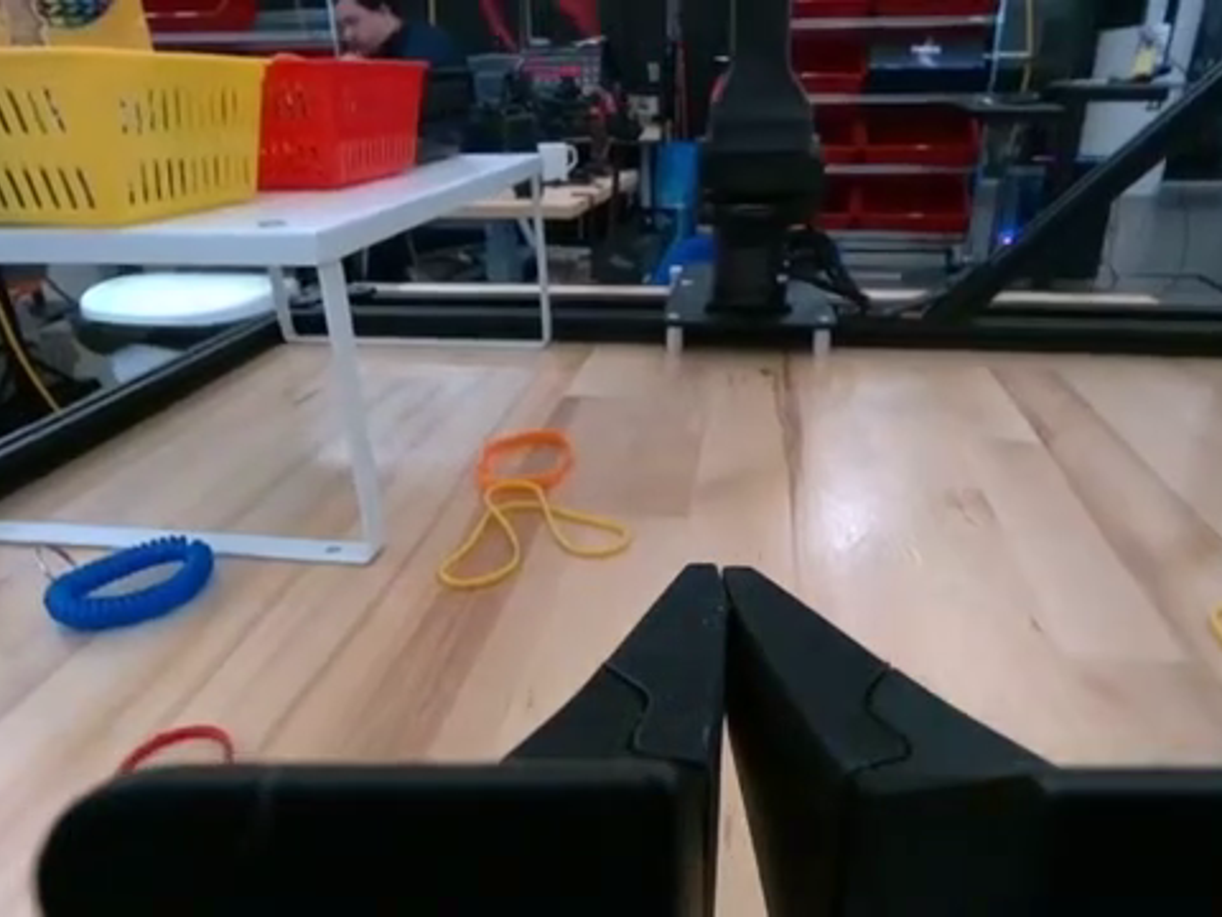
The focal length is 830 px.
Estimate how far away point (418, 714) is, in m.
0.263
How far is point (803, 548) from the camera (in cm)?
35.3
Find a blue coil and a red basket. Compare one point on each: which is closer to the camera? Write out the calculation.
Blue coil: pixel (90, 612), depth: about 30.3 cm
Red basket: pixel (915, 136), depth: about 364.6 cm
Comparison: 30.3 < 364.6
Closer to the camera: blue coil
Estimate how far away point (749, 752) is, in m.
0.087
